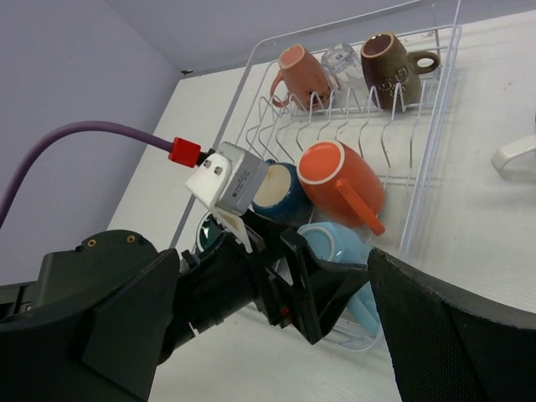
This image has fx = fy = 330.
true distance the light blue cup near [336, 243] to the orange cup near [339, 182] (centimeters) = 7.1
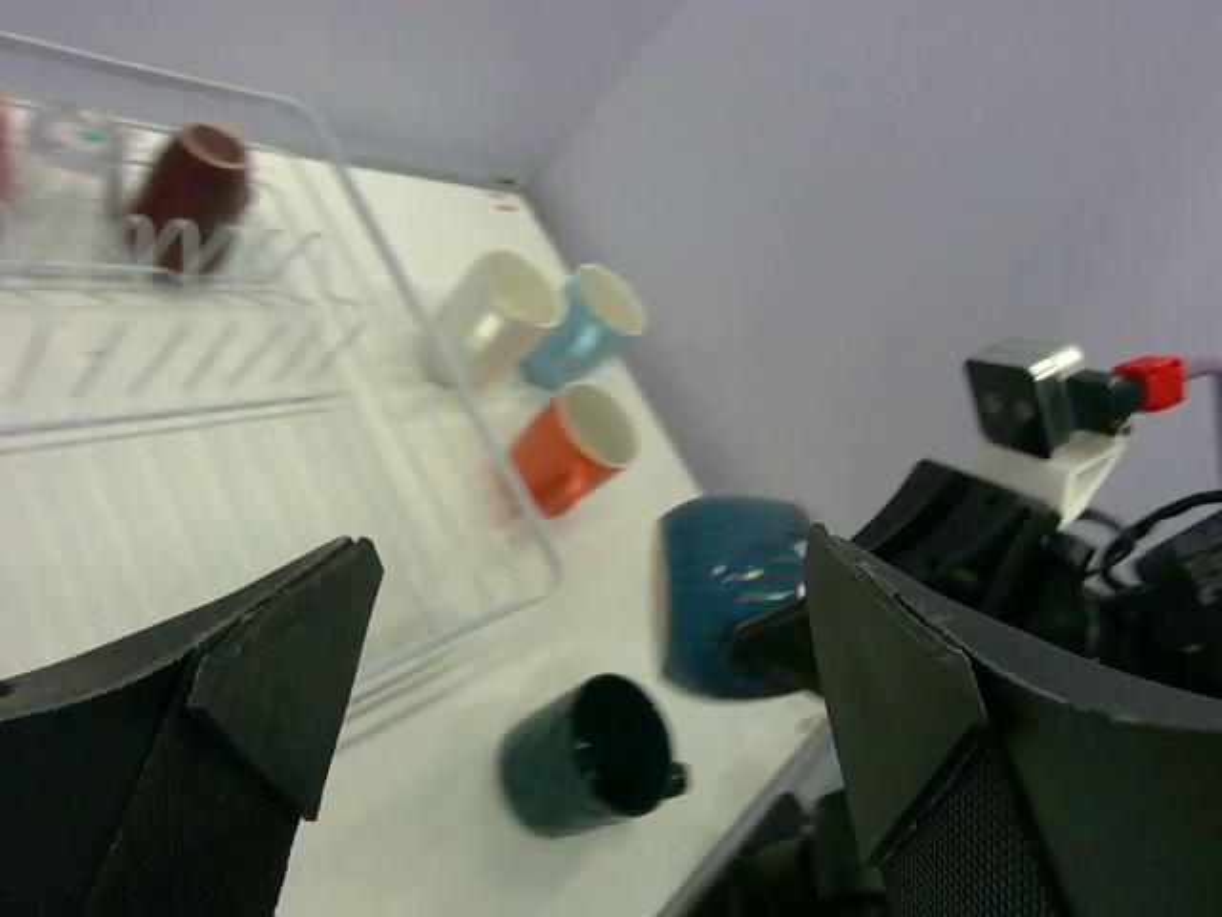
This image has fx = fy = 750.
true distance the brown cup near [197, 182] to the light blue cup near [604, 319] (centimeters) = 35.4
